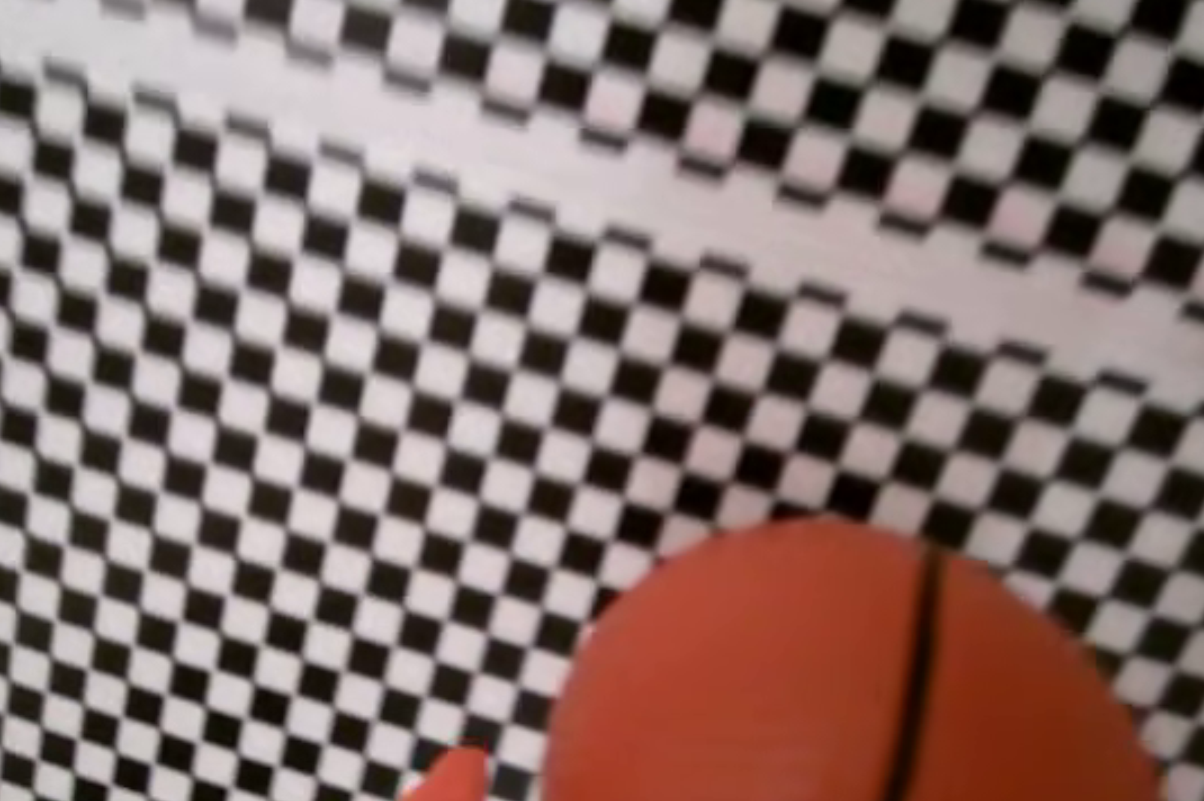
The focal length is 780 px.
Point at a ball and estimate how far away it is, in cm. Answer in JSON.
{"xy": [849, 741], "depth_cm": 6.2}
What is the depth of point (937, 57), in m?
0.096
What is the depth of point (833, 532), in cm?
8.1
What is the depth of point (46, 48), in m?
0.104
